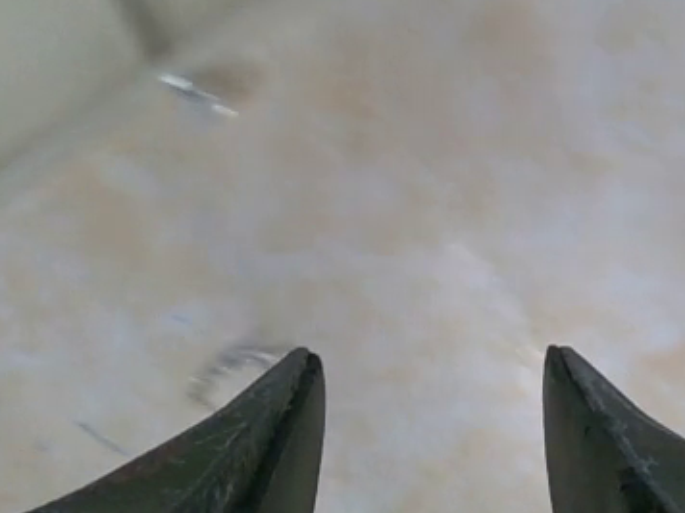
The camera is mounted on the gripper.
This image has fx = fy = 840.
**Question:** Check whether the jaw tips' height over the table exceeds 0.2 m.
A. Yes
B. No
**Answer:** B

